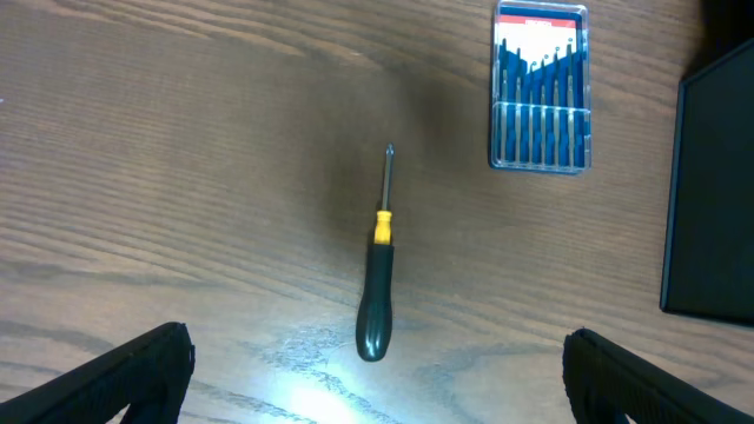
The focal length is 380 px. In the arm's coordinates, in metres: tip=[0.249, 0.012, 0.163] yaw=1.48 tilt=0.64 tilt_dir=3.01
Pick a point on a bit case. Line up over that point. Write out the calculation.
Bit case: pixel (540, 95)
Where the gripper would land: (369, 308)
Offset right in the picture ≈ 0.125 m
Offset up in the picture ≈ 0.156 m
Picture right, in the arm's axes = (cos(yaw), sin(yaw)) = (cos(1.48), sin(1.48)) = (0.091, 0.996)
Picture up, in the arm's axes = (-sin(yaw), cos(yaw)) = (-0.996, 0.091)
Move = offset right × picture right + offset up × picture up = 0.125 × (0.091, 0.996) + 0.156 × (-0.996, 0.091) = (-0.144, 0.139) m
Goal = tip + move = (0.249, 0.012) + (-0.144, 0.139) = (0.105, 0.151) m
Length of the move = √((-0.144)² + 0.139²) = 0.200 m
Lined up before the move (within 0.02 m)? 0.200 ≥ 0.02, so no
